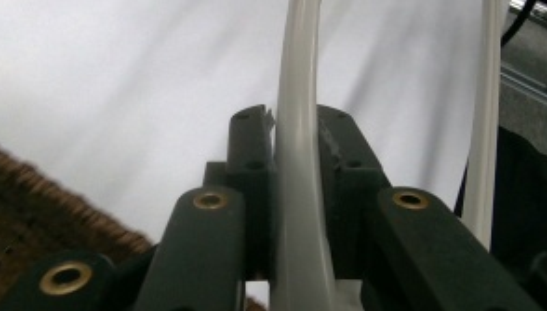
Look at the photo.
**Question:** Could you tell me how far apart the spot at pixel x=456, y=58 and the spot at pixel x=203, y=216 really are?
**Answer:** about 394 millimeters

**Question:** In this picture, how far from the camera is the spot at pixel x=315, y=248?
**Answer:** about 80 millimeters

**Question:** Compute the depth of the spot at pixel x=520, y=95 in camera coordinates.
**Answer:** about 1400 millimeters

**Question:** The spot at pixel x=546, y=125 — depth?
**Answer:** about 1352 millimeters

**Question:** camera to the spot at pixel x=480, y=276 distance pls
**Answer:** about 61 millimeters

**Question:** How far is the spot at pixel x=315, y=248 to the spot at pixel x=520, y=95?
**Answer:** about 1575 millimeters

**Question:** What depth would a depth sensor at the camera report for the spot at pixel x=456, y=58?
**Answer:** about 403 millimeters

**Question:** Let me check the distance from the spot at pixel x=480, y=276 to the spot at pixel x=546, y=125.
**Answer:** about 1560 millimeters

